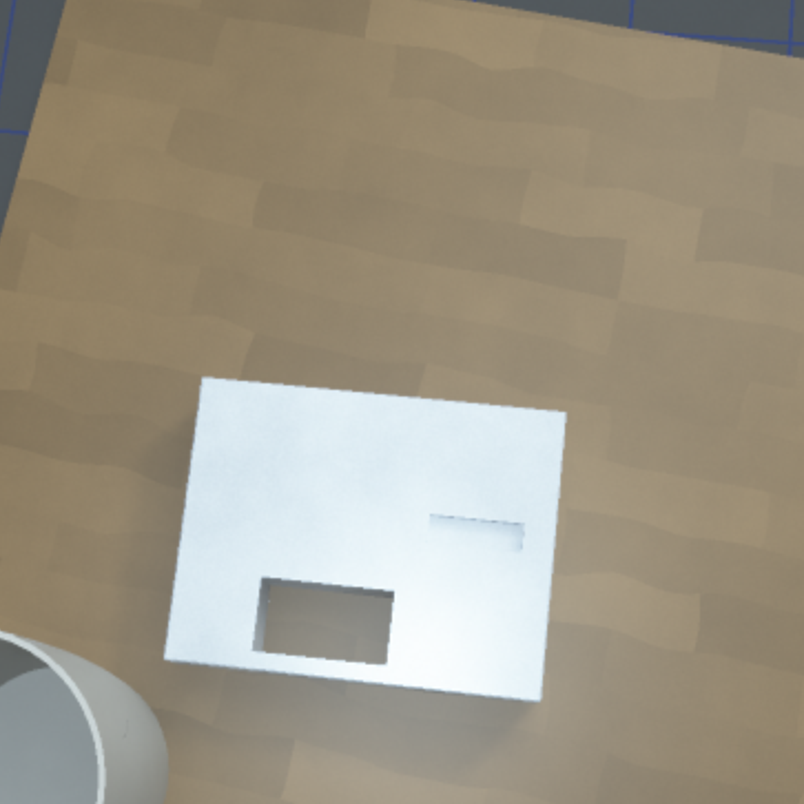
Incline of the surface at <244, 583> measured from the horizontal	0 degrees
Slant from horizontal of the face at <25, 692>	0 degrees
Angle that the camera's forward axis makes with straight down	14 degrees
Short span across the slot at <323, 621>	2 cm
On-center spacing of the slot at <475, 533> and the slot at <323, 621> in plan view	5 cm
